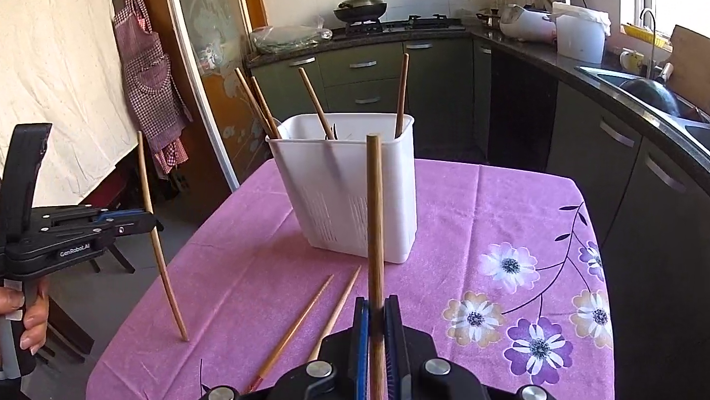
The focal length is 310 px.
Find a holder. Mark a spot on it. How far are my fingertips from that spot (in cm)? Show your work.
Where the fingertips would meet: pixel (373, 319), depth ≈ 12.9 cm
Holder: pixel (346, 188), depth ≈ 29.9 cm
Ahead = object depth - fingertip depth = 29.9 - 12.9 = 17.0 cm
Right of the fingertips ≈ -2.5 cm
Down from the fingertips ≈ -8.0 cm
Distance = sqrt(ahead^2 + right^2 + down^2) = sqrt(17.0^2 + (-2.5)^2 + (-8.0)^2) = 19.0 cm
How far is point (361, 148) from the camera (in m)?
0.26
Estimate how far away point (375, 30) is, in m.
1.56
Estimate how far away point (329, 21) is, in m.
1.78
